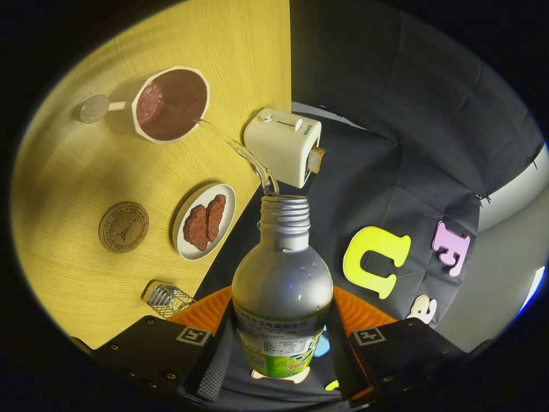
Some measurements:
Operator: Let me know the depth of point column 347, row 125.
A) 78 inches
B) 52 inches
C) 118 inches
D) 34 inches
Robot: D
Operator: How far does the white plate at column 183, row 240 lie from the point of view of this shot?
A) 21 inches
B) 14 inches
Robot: B
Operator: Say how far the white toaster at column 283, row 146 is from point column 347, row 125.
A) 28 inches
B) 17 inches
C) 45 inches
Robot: A
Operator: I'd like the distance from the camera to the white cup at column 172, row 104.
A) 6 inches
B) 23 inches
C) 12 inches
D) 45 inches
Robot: A
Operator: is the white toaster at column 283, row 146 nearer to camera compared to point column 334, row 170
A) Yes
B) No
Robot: A
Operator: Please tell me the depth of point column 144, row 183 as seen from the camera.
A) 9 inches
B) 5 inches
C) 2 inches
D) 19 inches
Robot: A
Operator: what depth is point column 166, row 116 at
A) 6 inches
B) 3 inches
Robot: A
